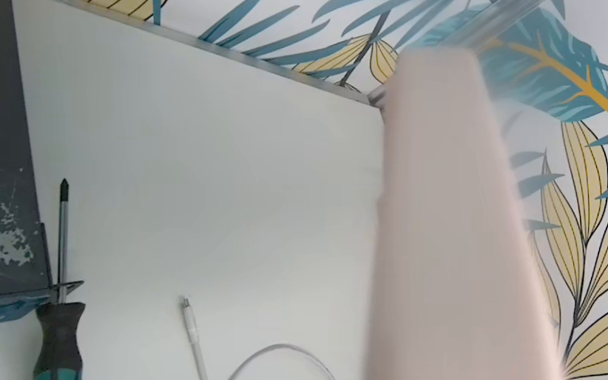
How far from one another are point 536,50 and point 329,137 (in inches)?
13.88

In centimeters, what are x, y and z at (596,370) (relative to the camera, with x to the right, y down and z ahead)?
(41.3, 24.1, 64.6)

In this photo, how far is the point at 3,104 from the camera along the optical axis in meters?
0.391

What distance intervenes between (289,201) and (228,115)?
116mm

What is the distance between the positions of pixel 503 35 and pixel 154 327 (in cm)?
64.0

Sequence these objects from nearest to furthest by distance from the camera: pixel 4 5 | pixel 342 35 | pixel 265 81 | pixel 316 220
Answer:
pixel 4 5
pixel 316 220
pixel 265 81
pixel 342 35

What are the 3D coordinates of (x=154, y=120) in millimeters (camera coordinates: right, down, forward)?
(-138, -66, 534)

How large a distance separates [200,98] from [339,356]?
0.308 metres

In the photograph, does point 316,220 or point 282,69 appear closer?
point 316,220

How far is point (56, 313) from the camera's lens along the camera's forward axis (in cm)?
36.6

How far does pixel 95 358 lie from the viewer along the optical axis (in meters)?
0.408

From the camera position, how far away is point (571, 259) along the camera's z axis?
26.38 inches

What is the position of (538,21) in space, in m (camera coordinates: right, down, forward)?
(0.373, -0.251, 0.718)

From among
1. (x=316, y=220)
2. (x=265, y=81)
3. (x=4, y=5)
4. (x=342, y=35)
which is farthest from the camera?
(x=342, y=35)

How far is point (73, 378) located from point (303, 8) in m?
0.459

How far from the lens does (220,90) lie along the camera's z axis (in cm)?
61.7

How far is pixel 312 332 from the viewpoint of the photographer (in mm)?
554

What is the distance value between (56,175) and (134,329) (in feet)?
0.420

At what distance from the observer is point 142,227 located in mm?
475

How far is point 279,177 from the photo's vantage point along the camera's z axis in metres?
0.624

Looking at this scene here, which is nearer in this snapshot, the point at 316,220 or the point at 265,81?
the point at 316,220

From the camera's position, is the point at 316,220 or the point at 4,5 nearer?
the point at 4,5

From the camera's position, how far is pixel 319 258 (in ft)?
2.008
